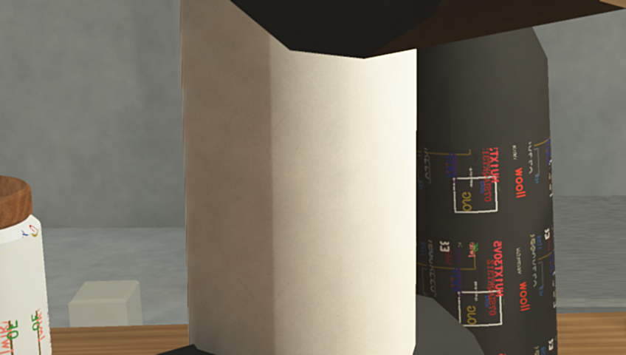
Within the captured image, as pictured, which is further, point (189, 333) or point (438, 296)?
point (438, 296)

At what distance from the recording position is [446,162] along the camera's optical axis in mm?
1049

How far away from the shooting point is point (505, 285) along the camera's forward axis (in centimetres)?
106.0

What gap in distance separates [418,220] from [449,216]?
0.063 ft

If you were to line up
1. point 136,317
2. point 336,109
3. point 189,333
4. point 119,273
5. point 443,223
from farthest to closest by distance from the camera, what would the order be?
point 119,273, point 136,317, point 443,223, point 189,333, point 336,109

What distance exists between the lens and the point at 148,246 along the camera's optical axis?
4160 mm

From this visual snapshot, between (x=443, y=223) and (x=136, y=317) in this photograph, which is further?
(x=136, y=317)

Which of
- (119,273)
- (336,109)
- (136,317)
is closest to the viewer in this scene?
(336,109)

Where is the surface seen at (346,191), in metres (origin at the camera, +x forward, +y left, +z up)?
(0.710, -0.011, -0.004)

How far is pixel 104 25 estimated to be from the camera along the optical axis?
424.2 centimetres

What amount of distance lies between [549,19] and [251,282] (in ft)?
0.93

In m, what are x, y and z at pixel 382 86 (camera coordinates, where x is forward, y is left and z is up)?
(0.709, -0.023, 0.030)

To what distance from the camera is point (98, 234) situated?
4285 mm

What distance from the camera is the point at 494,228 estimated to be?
3.454ft

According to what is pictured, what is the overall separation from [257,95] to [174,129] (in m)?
3.57

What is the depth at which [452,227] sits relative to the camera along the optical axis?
3.461 feet

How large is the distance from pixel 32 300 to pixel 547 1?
62.2 cm

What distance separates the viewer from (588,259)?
2.08 metres

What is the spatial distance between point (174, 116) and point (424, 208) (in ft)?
10.53

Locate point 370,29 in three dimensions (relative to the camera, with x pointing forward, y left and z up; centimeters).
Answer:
(42.1, -1.1, 2.9)

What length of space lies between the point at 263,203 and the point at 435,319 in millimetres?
101

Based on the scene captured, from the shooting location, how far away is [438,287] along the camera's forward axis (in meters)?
1.07
